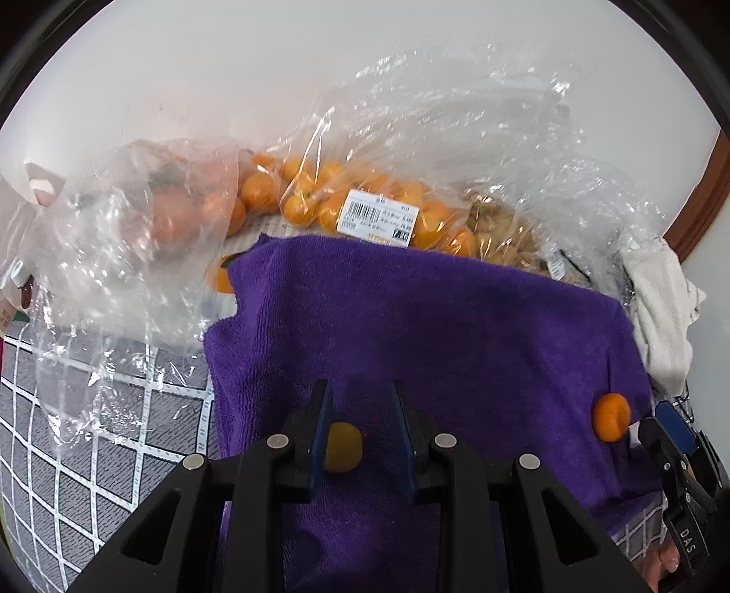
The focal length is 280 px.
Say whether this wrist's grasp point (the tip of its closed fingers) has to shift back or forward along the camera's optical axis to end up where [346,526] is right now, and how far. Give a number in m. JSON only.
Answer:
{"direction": "back", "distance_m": 0.019}

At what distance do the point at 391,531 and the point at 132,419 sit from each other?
0.159m

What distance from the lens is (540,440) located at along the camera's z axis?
149mm

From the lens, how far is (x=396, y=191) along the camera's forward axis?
211mm

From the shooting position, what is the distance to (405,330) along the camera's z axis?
17.5 centimetres

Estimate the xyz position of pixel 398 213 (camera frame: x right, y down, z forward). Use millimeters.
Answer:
(29, -79, 203)

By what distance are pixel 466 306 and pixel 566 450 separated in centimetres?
13.6

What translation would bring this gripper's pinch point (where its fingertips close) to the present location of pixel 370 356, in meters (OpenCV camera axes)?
(0.006, -0.012, 0.033)

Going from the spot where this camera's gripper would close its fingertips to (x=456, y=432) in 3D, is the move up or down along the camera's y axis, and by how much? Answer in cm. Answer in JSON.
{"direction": "down", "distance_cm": 3.2}

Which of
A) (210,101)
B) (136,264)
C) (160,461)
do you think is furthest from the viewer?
(210,101)

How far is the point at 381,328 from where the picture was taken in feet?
0.563

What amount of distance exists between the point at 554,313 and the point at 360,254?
0.172m

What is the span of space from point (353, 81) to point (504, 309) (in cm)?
21.7

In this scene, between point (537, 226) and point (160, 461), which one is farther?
point (537, 226)

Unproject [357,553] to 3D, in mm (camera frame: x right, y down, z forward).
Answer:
(-1, 118, 103)

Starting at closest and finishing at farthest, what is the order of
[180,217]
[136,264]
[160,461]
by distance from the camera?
1. [160,461]
2. [136,264]
3. [180,217]

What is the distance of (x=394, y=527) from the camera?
0.114 meters

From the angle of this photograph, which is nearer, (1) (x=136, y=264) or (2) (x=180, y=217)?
(1) (x=136, y=264)

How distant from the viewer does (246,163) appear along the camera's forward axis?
20.4 cm

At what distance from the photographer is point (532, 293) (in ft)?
0.620

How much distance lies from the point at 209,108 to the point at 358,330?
0.878 feet

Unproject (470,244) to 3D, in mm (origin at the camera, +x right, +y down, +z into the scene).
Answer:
(94, -62, 222)

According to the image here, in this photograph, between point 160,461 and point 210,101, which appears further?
point 210,101

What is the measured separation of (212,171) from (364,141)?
0.125m

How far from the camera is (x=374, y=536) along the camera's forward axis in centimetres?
11.0

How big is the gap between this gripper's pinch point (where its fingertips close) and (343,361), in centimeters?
3.1

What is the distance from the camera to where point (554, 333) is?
199mm
